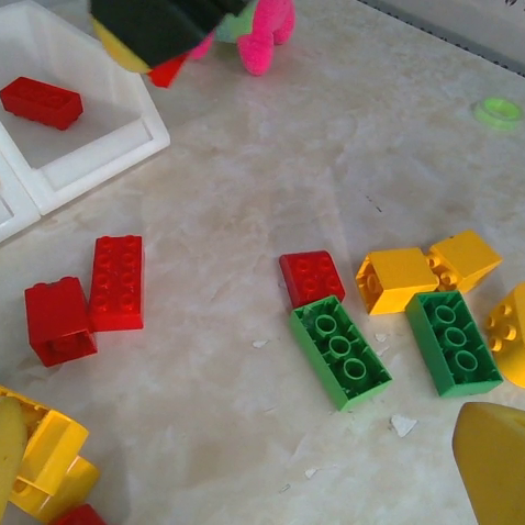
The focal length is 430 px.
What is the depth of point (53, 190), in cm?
29.8
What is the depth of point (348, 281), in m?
0.31
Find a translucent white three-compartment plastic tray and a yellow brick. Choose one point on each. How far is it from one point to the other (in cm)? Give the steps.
Translucent white three-compartment plastic tray: at (26, 167), depth: about 28.7 cm
Yellow brick: at (390, 277), depth: about 27.9 cm
Offset across the image: about 25.0 cm
Depth offset = 28.7 - 27.9 = 0.8 cm
Straight-line distance = sqrt(offset across the image^2 + depth offset^2) = sqrt(25.0^2 + 0.8^2) = 25.0 cm
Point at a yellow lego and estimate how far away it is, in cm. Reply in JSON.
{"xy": [522, 343], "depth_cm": 25.7}
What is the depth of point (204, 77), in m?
0.47
